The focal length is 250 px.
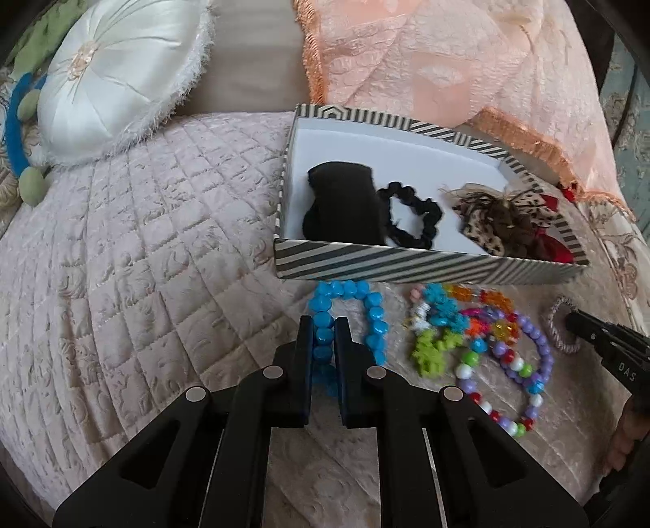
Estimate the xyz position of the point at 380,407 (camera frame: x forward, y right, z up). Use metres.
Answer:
(0.066, 0.018, -0.043)

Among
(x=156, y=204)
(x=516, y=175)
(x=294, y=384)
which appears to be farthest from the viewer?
(x=516, y=175)

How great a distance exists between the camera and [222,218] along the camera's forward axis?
185mm

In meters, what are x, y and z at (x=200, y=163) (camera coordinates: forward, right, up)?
(0.233, -0.131, 0.111)

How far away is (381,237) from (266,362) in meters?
0.093

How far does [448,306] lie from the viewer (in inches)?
5.15

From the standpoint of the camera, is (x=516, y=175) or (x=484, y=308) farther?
(x=516, y=175)

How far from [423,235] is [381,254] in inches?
2.38

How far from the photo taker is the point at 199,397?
0.204 ft

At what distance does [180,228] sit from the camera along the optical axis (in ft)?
0.574

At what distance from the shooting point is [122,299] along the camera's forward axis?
0.131 m

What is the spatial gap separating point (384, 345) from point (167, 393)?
0.402 feet

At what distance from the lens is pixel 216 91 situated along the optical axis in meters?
0.349

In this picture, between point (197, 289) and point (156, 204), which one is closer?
point (197, 289)

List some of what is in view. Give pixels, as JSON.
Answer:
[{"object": "chunky turquoise bead bracelet", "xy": [323, 320]}]

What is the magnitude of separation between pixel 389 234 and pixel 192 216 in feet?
0.515

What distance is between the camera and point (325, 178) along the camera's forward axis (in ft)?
0.480

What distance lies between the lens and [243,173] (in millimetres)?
225
